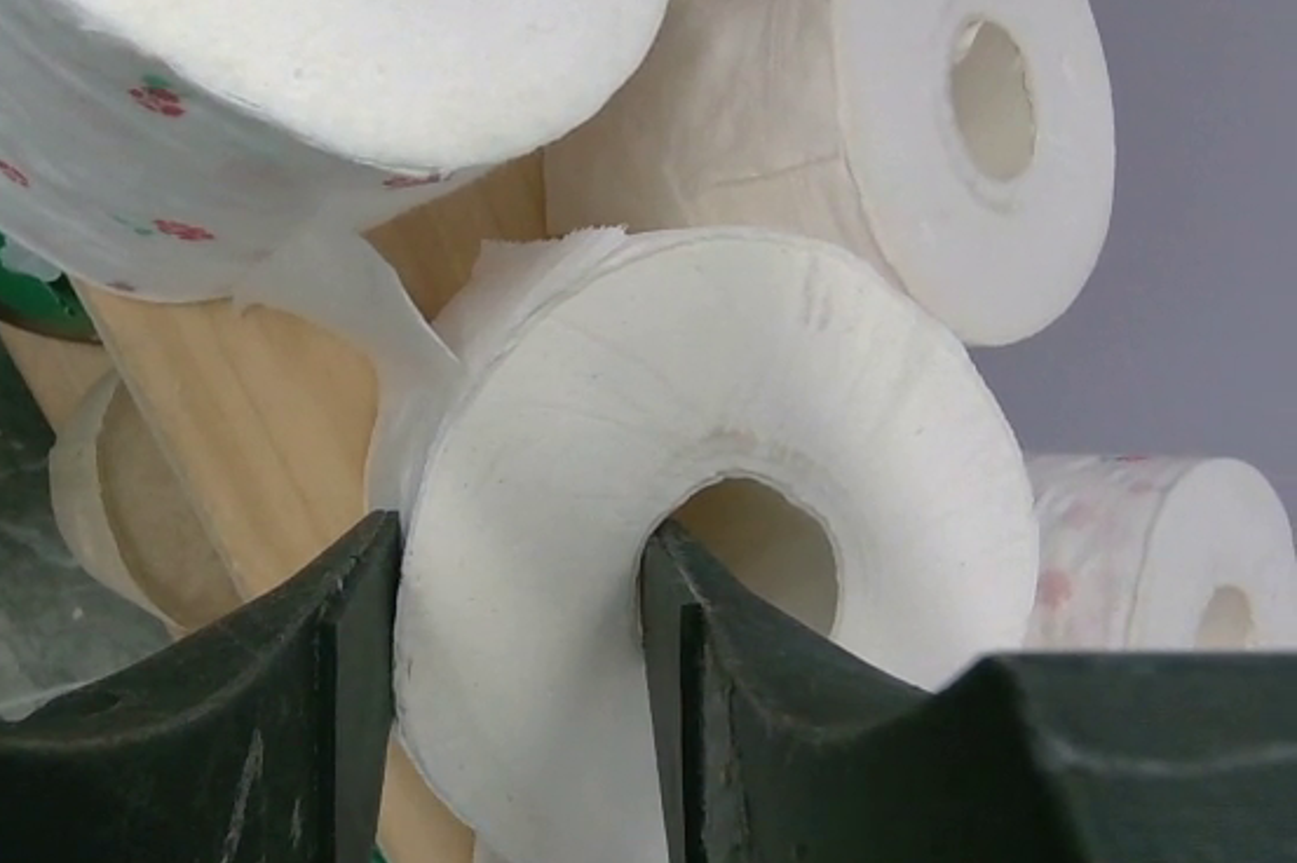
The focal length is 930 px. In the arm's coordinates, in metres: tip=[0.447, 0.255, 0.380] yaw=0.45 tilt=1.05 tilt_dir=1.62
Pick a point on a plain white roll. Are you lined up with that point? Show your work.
Plain white roll: at (648, 369)
Spot straight below the gripper: (545, 524)
Offset right in the image ≈ -0.002 m
Offset up in the image ≈ 0.023 m
Image right, in the arm's axes = (cos(yaw), sin(yaw)) = (cos(0.45), sin(0.45)) = (0.900, 0.435)
Image up, in the arm's axes = (-sin(yaw), cos(yaw)) = (-0.435, 0.900)
Move = offset right × image right + offset up × image up = -0.002 × (0.900, 0.435) + 0.023 × (-0.435, 0.900) = (-0.012, 0.020) m
New position = tip + move = (0.447, 0.255) + (-0.012, 0.020) = (0.435, 0.275) m
Length of the move = √((-0.012)² + 0.020²) = 0.023 m
Lined up (within 0.02 m)? 0.023 ≥ 0.02, so no
